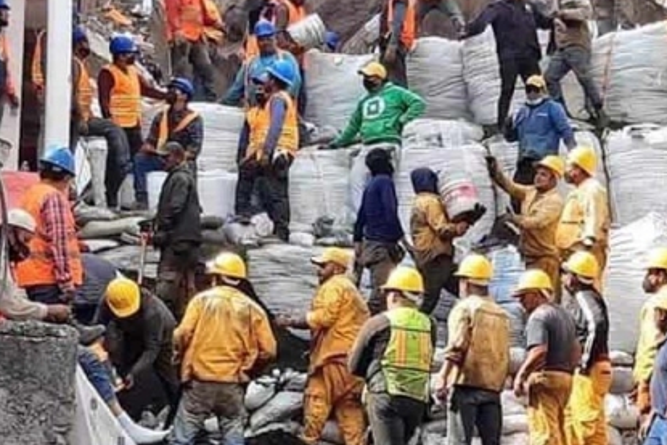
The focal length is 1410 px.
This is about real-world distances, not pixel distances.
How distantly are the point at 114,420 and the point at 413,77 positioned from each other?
7809 mm

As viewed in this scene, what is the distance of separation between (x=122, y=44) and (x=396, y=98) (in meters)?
2.31

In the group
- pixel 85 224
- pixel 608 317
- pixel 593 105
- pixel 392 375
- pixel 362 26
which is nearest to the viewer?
pixel 392 375

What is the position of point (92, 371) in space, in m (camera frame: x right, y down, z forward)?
(-1.12, 0.69, 6.64)

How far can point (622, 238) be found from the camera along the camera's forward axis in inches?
375

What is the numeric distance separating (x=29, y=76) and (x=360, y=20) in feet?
23.5

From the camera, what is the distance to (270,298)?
31.9ft

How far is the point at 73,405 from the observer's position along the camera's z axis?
4.76 meters

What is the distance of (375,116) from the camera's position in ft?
34.0

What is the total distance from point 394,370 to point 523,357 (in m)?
1.70

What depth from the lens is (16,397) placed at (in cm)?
465

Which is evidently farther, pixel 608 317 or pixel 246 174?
pixel 246 174

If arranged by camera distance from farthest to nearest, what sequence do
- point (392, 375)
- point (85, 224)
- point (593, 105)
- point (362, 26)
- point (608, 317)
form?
point (362, 26)
point (593, 105)
point (85, 224)
point (608, 317)
point (392, 375)

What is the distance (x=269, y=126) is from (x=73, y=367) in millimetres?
5899

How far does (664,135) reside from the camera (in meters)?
11.3

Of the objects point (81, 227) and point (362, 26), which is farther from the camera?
point (362, 26)

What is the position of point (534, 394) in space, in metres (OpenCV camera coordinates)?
(1.05, 0.90, 7.33)

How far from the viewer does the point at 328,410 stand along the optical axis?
7746 mm

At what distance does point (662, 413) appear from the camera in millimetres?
6527

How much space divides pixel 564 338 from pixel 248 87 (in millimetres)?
5113

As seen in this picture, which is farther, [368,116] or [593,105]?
[593,105]

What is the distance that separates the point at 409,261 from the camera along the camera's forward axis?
9267 millimetres

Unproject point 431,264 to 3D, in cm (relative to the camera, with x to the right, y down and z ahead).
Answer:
(61, 26, 881)
